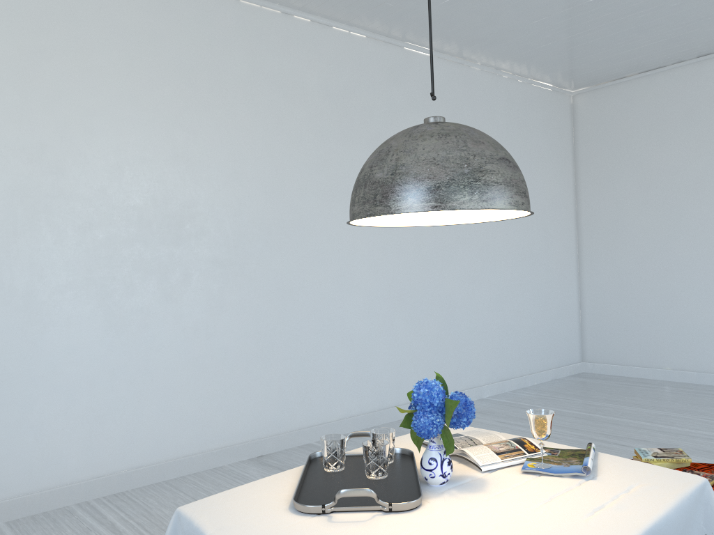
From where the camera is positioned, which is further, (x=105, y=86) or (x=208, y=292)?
(x=208, y=292)

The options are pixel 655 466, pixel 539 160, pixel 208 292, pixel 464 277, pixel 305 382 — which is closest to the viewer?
pixel 655 466

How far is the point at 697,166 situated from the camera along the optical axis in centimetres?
697

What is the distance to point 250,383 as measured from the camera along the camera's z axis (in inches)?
193

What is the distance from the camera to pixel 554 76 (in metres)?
7.37

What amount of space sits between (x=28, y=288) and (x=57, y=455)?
109 centimetres

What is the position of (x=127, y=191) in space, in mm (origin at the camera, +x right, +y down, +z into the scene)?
(-1598, -609, 4301)

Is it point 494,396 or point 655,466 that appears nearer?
point 655,466

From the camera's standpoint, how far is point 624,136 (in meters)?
7.59

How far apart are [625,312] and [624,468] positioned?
604cm

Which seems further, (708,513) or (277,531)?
(708,513)

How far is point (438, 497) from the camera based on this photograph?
6.34 feet

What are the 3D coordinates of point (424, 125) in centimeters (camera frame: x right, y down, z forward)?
(21, -47, 190)

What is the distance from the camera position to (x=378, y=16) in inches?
214

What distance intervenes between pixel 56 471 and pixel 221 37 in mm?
3335

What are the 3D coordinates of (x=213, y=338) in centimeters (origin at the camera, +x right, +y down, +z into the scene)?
(-109, 45, 471)

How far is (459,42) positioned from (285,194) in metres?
2.50

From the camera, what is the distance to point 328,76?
5474 mm

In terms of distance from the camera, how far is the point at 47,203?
3968 mm

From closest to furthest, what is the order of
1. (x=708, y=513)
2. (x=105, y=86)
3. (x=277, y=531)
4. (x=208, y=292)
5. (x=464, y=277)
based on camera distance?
(x=277, y=531)
(x=708, y=513)
(x=105, y=86)
(x=208, y=292)
(x=464, y=277)

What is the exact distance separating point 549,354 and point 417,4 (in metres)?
4.47

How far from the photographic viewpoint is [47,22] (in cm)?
399

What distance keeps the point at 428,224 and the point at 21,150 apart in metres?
2.91
